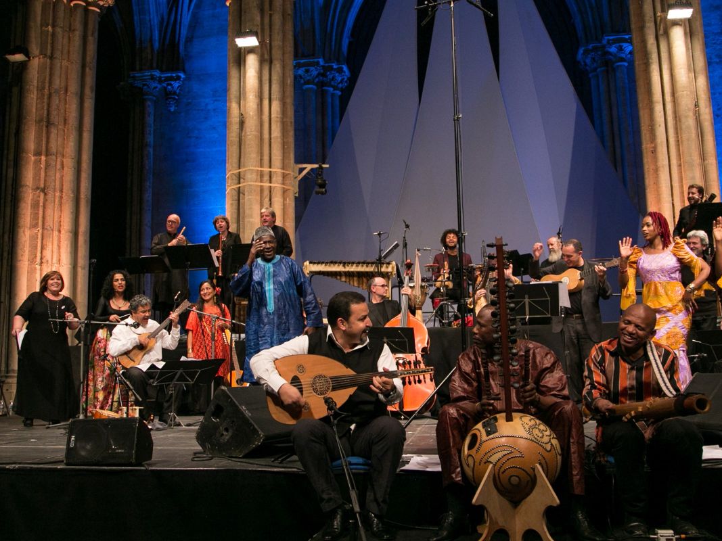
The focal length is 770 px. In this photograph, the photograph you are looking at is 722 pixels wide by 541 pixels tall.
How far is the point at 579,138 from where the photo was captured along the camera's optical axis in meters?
12.0

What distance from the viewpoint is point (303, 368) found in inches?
181

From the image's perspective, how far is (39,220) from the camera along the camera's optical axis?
1231 centimetres

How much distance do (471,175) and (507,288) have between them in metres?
7.94

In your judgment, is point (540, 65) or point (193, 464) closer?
point (193, 464)

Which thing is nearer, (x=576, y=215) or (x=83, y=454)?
(x=83, y=454)

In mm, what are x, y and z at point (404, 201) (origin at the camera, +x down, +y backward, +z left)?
(-1092, -12084, -682)

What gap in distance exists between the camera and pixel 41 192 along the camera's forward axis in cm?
1244

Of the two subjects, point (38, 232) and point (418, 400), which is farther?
point (38, 232)

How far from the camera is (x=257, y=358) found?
15.1 feet

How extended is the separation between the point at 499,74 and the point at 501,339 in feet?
29.7

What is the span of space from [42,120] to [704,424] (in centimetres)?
1120

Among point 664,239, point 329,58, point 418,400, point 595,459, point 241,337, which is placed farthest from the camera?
point 329,58

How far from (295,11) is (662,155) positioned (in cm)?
1155

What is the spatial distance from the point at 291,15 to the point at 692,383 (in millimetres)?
9459

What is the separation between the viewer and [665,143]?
1177 centimetres

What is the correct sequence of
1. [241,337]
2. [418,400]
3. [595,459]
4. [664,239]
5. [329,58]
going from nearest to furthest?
1. [595,459]
2. [664,239]
3. [418,400]
4. [241,337]
5. [329,58]

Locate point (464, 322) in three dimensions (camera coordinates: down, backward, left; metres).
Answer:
(0.39, -5.71, -0.77)

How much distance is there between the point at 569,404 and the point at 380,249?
7110mm

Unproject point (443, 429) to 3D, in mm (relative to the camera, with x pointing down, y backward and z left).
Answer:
(858, -4147, -446)

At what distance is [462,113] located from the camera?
1246cm

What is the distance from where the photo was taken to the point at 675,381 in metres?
4.35

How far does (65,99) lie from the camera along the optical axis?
12818 mm
